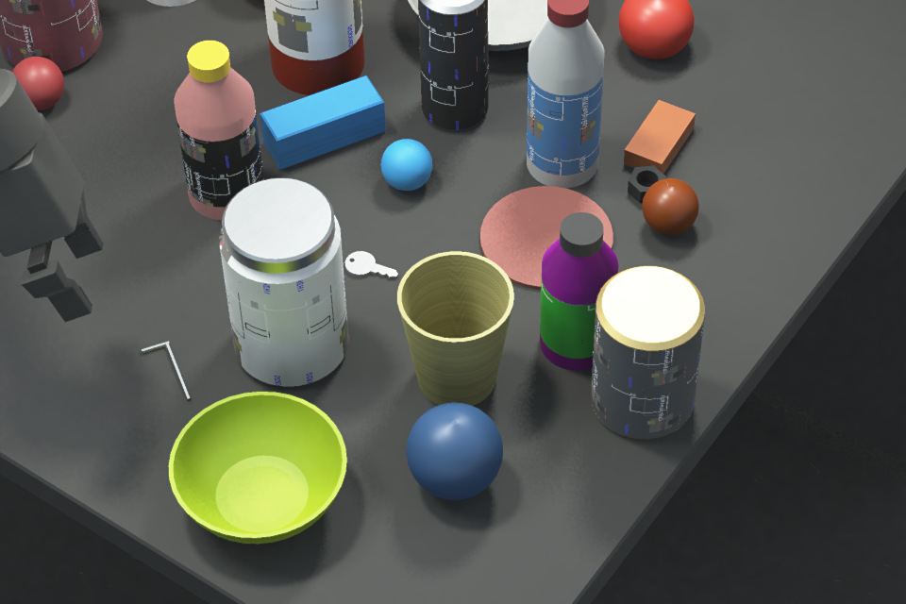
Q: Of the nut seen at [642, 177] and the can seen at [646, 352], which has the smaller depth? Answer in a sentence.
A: Of the two, the nut seen at [642, 177] and the can seen at [646, 352], the one nearest the camera is the can.
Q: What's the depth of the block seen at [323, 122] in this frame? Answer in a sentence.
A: Measured from the camera, the block seen at [323, 122] is 1.76 metres away.
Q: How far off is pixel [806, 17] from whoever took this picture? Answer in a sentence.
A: Along the camera's viewing axis, pixel [806, 17] is 1.88 metres out.
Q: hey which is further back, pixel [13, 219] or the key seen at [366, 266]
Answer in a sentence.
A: Between the key seen at [366, 266] and pixel [13, 219], the one that lies farther from the camera is the key seen at [366, 266].
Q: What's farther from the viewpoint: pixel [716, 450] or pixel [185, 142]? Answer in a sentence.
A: Given pixel [716, 450] and pixel [185, 142], the farther one from the lens is pixel [716, 450].
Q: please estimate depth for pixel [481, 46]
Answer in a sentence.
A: The z-distance from the camera to pixel [481, 46] is 1.74 metres.
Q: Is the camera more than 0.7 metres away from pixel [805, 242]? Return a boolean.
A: true
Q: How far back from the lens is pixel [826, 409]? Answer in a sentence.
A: From the lens, pixel [826, 409] is about 2.45 metres away.
